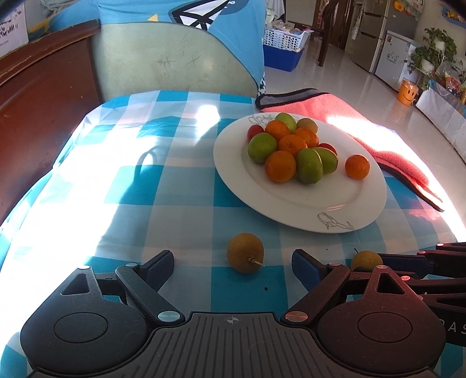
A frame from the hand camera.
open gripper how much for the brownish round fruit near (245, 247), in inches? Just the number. 1.0
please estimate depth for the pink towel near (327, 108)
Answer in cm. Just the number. 31.4
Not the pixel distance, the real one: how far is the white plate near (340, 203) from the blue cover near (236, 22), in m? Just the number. 0.315
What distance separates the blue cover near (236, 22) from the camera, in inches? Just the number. 10.4
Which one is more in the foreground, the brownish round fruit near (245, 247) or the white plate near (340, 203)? brownish round fruit
